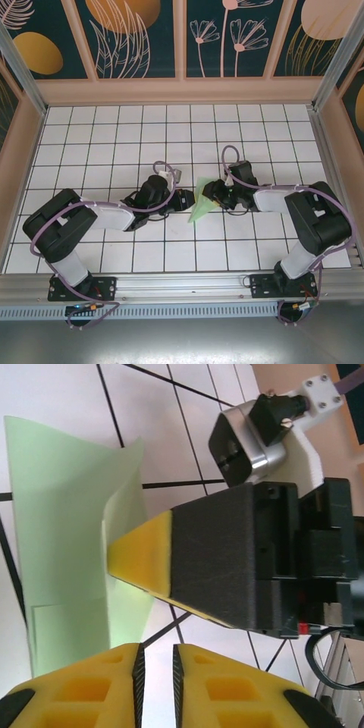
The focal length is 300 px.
Give the up/down error between the gripper's forward axis and the paper near [58, 516], measured in the wrist camera view. -> 16 mm up
Should the TCP slide left or right to align with the paper near [58, 516]? -> left
In the direction the gripper is pointing, how far off is the paper near [58, 516]? -> 81 mm
